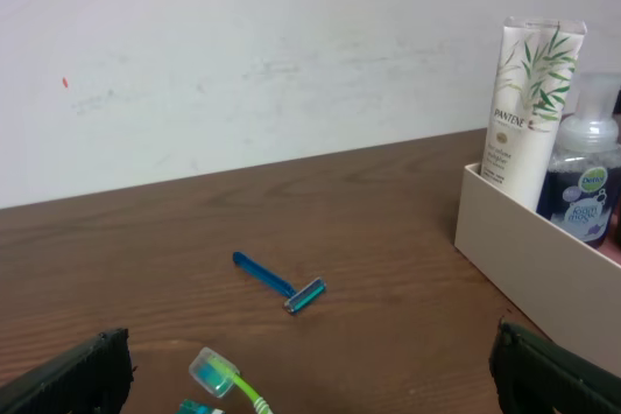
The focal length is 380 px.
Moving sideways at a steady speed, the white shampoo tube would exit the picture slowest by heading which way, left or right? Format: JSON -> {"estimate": "left"}
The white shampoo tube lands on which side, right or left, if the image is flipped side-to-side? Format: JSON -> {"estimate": "left"}
